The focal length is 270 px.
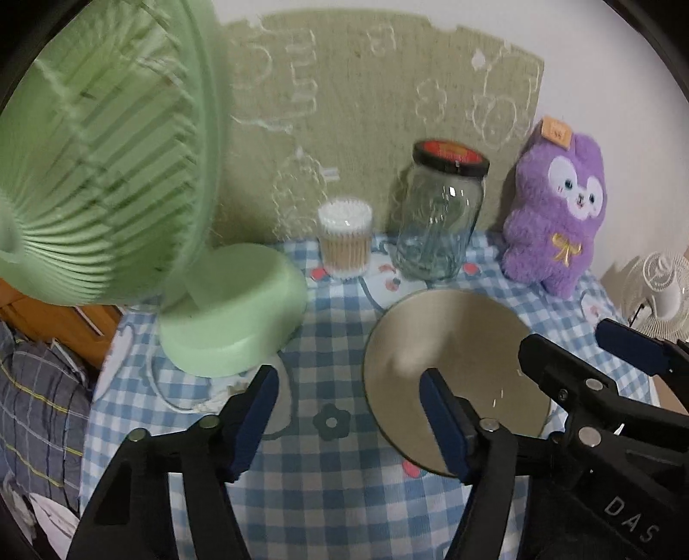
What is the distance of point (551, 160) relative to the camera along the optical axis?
0.653 ft

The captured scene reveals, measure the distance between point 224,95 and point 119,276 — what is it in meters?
0.09

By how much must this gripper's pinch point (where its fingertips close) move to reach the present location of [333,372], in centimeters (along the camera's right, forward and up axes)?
(-1.1, 8.4, -2.5)

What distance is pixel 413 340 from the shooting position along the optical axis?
0.573 feet

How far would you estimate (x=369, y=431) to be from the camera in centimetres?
18.1

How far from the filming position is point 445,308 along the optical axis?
178 mm

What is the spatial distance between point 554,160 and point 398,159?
186mm

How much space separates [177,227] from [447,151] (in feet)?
0.69

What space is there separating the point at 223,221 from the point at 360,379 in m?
0.25

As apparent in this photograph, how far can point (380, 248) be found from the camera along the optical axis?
0.32 meters

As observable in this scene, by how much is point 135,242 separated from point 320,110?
0.724 ft

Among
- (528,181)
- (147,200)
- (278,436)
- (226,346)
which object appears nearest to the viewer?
(147,200)

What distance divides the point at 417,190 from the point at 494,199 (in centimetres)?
16.9

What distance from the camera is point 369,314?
254 mm

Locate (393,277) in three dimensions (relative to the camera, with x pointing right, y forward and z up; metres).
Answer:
(0.050, 0.285, 0.026)

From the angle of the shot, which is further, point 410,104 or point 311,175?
point 311,175

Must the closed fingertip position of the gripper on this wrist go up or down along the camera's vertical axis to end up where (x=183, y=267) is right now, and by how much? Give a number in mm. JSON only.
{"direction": "up", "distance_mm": 52}

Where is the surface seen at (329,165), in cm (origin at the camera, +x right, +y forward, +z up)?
(-2.0, 26.1, 14.7)

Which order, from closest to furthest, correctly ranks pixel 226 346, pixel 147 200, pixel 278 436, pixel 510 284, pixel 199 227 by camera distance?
pixel 147 200, pixel 199 227, pixel 278 436, pixel 226 346, pixel 510 284

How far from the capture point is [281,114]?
21.0cm

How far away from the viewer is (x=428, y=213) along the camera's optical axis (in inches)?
8.38

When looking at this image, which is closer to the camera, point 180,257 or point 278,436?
point 180,257

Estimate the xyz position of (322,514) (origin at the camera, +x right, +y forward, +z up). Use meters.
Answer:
(-0.017, 0.139, -0.147)

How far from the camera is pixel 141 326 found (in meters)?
0.24

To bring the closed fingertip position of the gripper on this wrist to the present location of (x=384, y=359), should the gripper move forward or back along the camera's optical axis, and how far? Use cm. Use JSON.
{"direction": "forward", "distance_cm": 2.7}

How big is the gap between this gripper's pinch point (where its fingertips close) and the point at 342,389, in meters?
0.08

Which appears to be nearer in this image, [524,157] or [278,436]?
[278,436]
